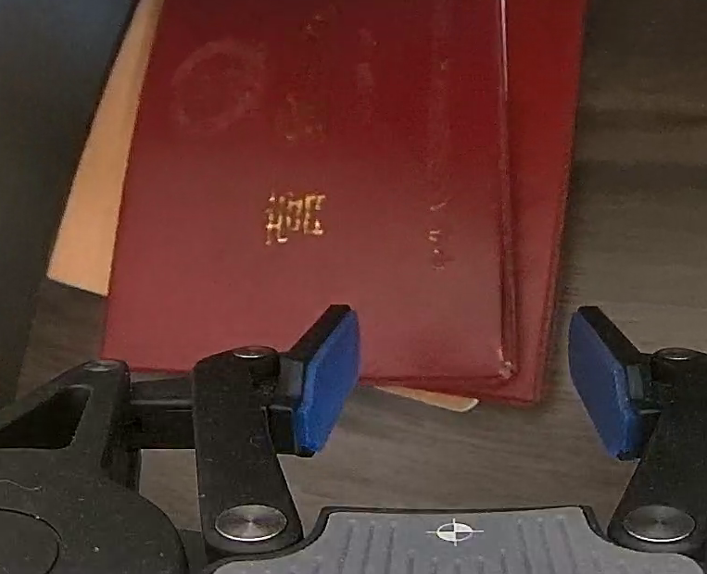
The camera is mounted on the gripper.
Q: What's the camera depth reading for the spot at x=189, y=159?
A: 253 mm.
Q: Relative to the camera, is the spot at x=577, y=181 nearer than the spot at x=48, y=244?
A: Yes.
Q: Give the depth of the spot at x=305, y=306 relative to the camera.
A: 218 mm.
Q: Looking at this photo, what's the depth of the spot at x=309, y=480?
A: 223 mm.
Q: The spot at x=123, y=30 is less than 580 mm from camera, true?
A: Yes.
